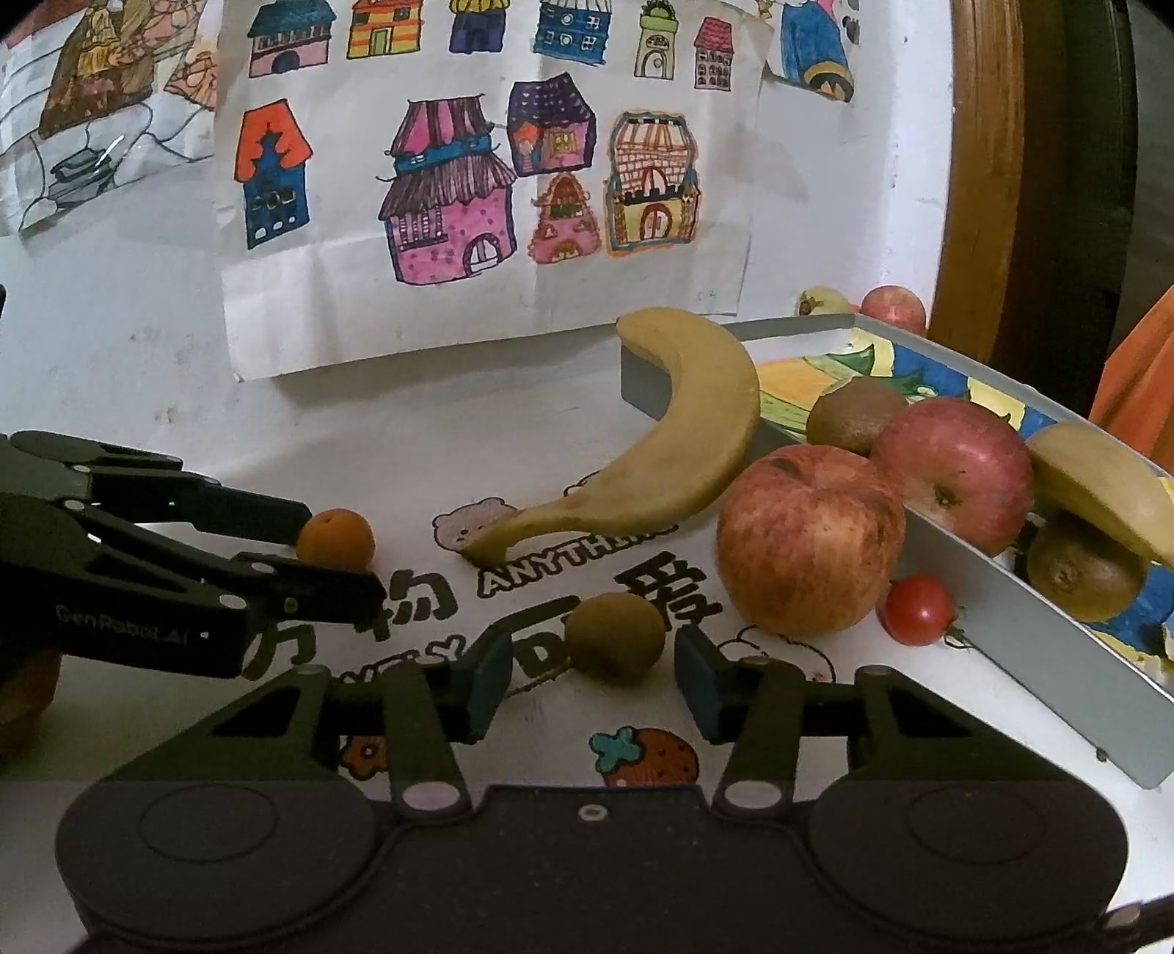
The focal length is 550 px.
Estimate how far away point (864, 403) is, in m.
0.224
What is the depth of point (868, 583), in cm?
14.7
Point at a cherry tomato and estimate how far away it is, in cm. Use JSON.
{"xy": [918, 610], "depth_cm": 16.2}
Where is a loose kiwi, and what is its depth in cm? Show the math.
Location: (615, 637)
Edge pixels: (573, 609), (655, 664)
Size in the image = sqrt((655 - 573)**2 + (664 - 609)**2) = 99 px
True size ~ 2.9 cm
Depth = focal length * true size / size in the image = 550 * 2.9 / 99 = 16.1 cm
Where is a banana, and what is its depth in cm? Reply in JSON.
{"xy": [683, 456], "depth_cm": 19.2}
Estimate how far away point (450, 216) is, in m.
0.271
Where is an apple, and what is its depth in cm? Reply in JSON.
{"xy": [954, 470], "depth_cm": 16.4}
